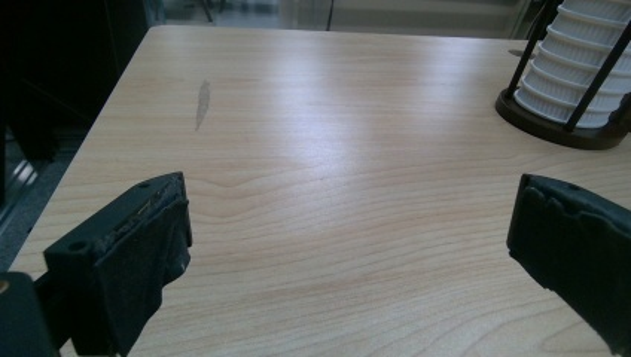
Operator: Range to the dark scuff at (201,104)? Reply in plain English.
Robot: The depth of the dark scuff at (201,104) is 26.8 cm.
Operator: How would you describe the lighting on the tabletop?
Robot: Dim, with a soft glare
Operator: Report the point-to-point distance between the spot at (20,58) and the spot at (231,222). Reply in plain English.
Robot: From the spot at (20,58) to the spot at (231,222) it is 137.1 cm.
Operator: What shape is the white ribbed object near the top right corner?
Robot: Roughly cylindrical
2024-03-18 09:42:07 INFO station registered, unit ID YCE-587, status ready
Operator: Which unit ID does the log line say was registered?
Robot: The log line says the registered unit ID was YCE-587.
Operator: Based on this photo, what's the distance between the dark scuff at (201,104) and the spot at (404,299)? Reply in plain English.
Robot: The distance of the dark scuff at (201,104) from the spot at (404,299) is about 21.6 cm.
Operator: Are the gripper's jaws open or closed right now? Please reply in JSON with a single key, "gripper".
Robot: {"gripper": "open"}
